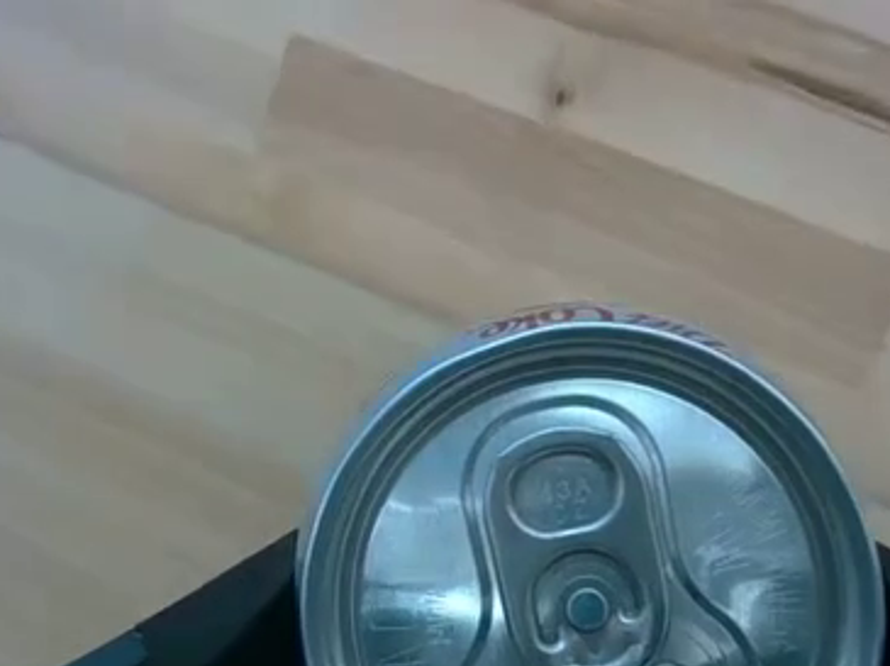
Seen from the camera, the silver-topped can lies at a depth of three inches.
